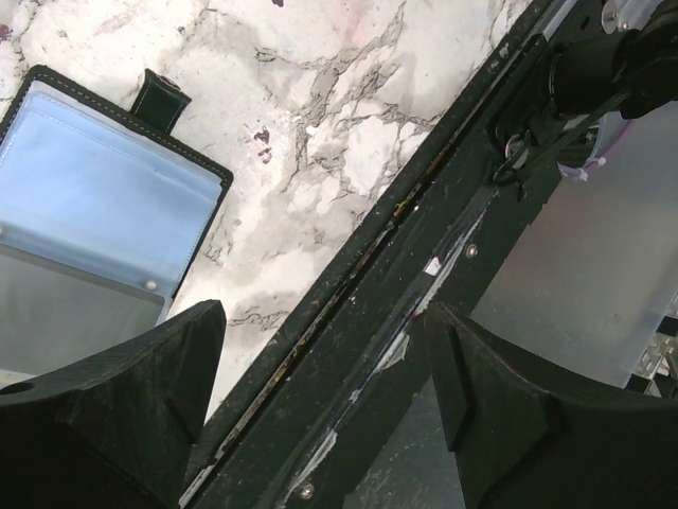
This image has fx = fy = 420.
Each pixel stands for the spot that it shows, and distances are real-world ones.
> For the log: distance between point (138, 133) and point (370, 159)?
Estimated: 15.2 centimeters.
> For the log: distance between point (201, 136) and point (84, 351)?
Estimated: 12.9 centimeters.
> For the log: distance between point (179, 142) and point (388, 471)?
Estimated: 32.0 centimeters.
